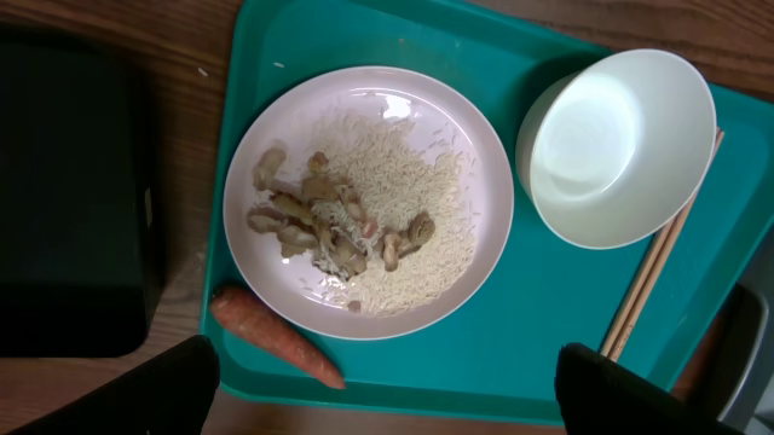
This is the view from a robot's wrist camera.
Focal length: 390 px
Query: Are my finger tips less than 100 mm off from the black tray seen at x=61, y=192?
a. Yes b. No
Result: b
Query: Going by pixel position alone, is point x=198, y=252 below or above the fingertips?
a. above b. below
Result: a
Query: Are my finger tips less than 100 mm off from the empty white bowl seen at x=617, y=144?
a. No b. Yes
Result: a
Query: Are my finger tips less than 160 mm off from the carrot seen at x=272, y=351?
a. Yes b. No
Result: b
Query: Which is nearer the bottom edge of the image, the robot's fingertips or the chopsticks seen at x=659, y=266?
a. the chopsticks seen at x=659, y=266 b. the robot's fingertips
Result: b
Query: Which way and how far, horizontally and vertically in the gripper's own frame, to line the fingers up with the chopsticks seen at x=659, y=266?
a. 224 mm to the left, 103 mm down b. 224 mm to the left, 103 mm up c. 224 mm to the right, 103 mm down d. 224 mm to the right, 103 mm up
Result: c
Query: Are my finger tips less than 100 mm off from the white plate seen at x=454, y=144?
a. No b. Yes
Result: a
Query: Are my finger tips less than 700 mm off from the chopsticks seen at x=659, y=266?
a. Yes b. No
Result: a
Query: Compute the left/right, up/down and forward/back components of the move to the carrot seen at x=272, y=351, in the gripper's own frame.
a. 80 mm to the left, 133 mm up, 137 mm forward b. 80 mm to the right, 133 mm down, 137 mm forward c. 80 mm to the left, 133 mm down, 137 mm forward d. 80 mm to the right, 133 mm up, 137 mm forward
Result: c
